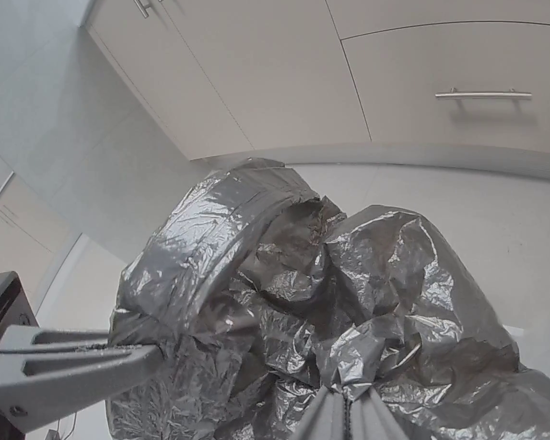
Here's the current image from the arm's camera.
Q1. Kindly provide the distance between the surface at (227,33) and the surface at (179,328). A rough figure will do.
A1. That's roughly 59 cm.

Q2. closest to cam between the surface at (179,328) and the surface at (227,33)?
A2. The surface at (179,328) is closer.

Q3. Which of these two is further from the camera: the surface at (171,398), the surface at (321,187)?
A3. It would be the surface at (321,187).

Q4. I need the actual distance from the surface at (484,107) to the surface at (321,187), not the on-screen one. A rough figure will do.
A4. Around 44 cm, point to point.

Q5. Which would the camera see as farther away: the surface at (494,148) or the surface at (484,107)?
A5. That would be the surface at (494,148).

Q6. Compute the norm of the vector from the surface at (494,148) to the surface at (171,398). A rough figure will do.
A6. I get 61 cm.

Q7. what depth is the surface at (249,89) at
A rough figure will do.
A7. 58 cm from the camera.

